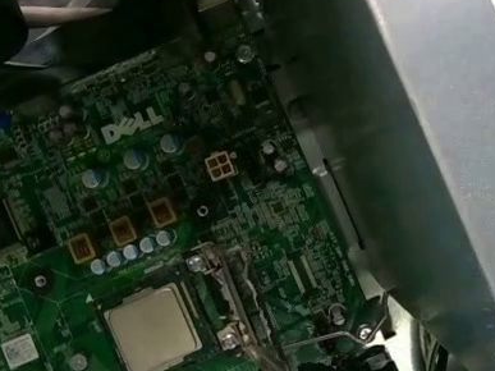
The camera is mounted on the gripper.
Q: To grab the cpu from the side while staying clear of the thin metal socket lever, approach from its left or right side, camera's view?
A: left
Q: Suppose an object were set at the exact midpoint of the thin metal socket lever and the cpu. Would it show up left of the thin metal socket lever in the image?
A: yes
